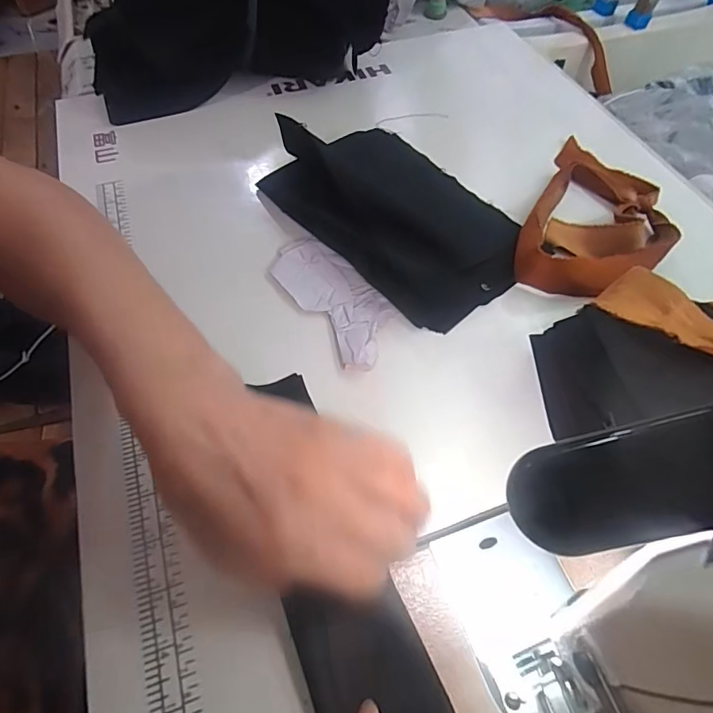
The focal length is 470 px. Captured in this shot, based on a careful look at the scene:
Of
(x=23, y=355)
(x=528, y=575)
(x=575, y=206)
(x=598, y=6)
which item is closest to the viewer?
(x=528, y=575)

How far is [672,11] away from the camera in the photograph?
66.0cm

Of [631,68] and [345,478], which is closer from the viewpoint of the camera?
[345,478]

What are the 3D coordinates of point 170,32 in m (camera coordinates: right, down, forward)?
(-0.176, -0.308, 0.403)

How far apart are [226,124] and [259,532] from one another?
1.318ft

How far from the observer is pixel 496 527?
29.2 centimetres

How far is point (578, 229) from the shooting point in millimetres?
404

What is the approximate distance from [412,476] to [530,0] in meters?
0.85

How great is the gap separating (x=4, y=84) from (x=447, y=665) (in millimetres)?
1278

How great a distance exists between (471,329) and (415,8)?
0.47m

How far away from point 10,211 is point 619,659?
0.32m

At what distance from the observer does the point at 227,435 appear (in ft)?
0.68

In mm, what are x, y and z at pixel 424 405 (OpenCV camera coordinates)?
(46, 32, 341)

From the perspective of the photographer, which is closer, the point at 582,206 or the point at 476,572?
the point at 476,572

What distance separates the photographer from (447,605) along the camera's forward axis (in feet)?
0.91

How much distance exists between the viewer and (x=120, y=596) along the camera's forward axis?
26.5 cm

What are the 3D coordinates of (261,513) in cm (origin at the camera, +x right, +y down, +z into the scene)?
(-3.9, 6.1, 19.6)

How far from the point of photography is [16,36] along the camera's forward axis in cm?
172.5

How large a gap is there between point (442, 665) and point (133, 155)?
46.5 cm

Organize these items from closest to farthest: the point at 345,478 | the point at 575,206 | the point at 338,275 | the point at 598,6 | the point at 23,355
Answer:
the point at 345,478 → the point at 338,275 → the point at 575,206 → the point at 23,355 → the point at 598,6

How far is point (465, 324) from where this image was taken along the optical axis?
0.36 meters

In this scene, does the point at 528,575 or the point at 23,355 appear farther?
the point at 23,355

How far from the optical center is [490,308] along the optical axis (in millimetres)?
367
